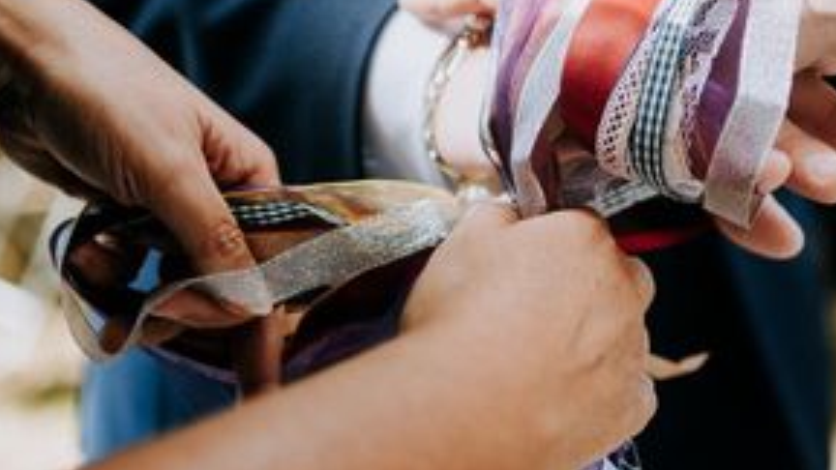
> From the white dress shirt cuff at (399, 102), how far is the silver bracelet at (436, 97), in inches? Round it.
approximately 1 inch
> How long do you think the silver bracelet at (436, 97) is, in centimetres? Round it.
approximately 7 centimetres
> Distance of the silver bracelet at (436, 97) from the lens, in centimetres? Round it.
approximately 109 centimetres
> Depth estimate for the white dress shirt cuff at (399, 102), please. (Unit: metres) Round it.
approximately 1.11 metres
